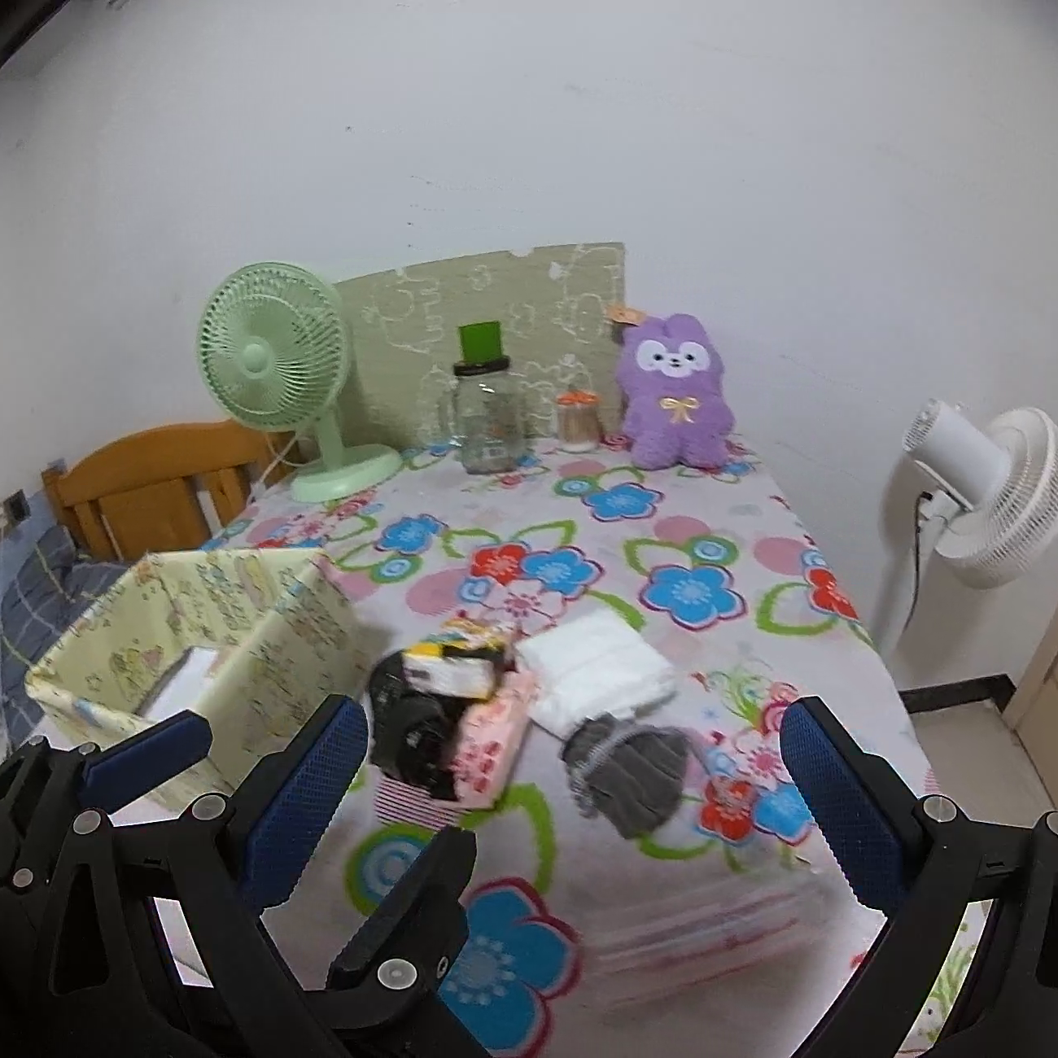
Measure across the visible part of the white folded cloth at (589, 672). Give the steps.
Actual size ~ 7.0 cm
Opposite edges: (539, 692), (654, 648)
Size in the image = sqrt((654 - 539)**2 + (692 - 648)**2) = 123 px
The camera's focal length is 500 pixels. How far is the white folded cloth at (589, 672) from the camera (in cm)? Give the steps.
Depth = focal length * actual size / size in the image = 500 * 7.0 / 123 = 28.5 cm
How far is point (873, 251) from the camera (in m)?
0.538
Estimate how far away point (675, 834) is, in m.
0.209
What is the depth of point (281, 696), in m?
0.217
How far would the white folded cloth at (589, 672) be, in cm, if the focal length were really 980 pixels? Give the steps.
Depth = focal length * actual size / size in the image = 980 * 7.0 / 123 = 55.8 cm
